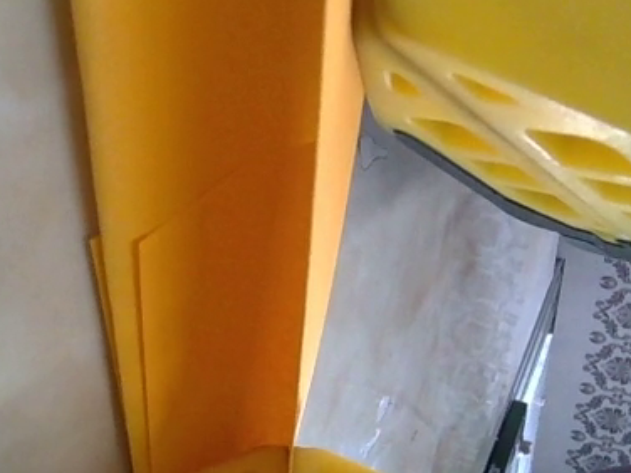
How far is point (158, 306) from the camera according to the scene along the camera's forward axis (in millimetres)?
70

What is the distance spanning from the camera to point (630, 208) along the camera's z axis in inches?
3.17

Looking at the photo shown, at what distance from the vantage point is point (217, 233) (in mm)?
70

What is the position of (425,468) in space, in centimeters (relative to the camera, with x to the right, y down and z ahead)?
(3.8, 8.1, 23.2)

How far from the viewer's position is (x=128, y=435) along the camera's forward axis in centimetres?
7.5

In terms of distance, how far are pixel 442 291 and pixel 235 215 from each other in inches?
5.74

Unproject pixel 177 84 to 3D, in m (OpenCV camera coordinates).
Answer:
(-0.013, -0.014, 0.060)

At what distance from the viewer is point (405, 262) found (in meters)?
0.165

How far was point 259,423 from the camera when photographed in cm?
8.7

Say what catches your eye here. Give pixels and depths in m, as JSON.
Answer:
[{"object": "folded layers", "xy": [212, 135], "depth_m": 0.064}]

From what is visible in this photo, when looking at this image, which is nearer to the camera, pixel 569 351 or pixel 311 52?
pixel 311 52

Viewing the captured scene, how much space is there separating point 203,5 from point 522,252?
1.084ft

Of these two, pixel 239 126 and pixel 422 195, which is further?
pixel 422 195

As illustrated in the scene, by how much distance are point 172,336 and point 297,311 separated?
0.050 ft

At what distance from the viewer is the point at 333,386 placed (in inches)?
5.28

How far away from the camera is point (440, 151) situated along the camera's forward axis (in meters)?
0.097

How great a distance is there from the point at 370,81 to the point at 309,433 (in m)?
0.075

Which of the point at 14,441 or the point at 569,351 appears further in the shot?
the point at 569,351
